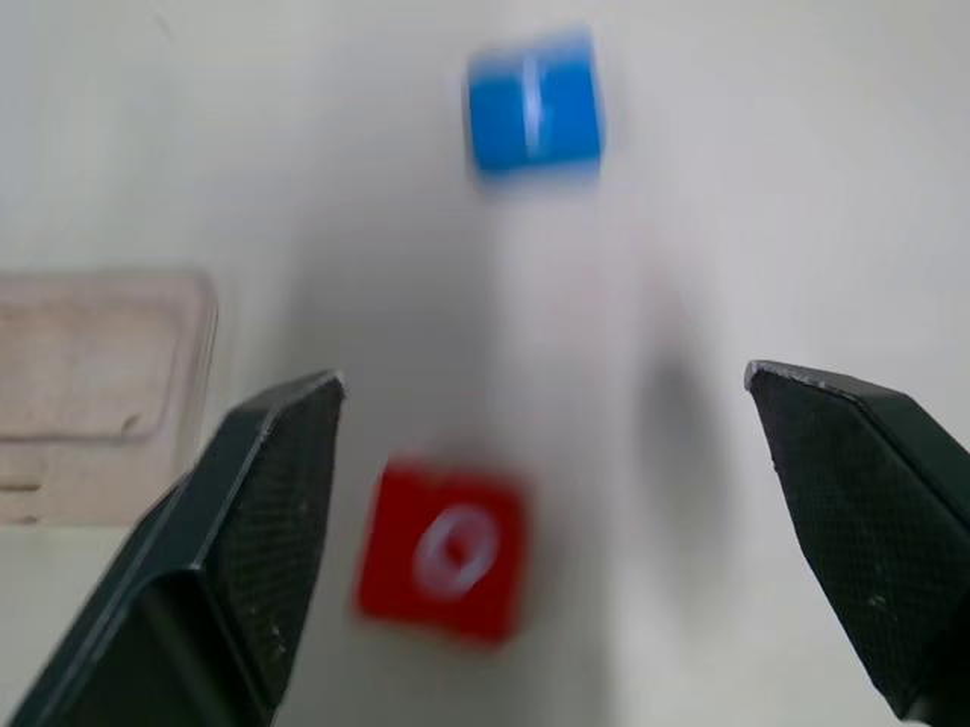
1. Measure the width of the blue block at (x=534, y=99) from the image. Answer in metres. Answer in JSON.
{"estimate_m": 0.032}
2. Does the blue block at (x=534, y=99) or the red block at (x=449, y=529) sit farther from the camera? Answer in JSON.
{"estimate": "blue block"}
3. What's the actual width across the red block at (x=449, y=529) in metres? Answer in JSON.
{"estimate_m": 0.030}
